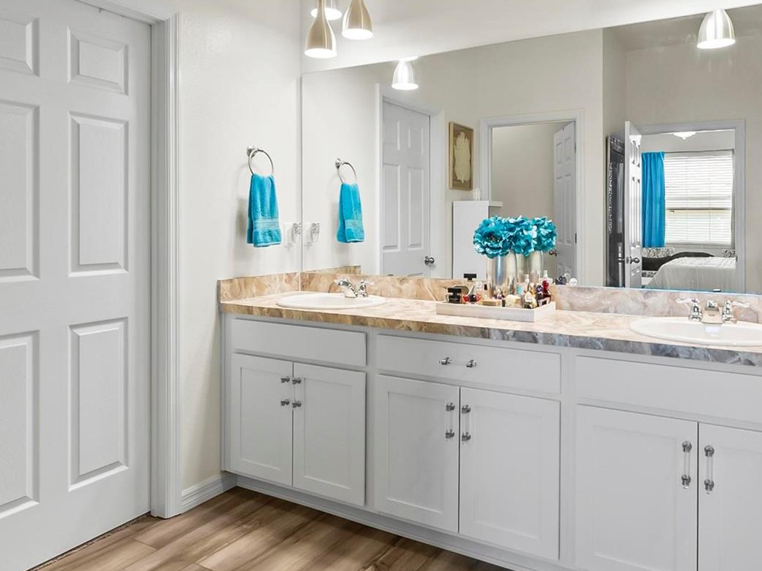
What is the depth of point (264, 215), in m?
2.686
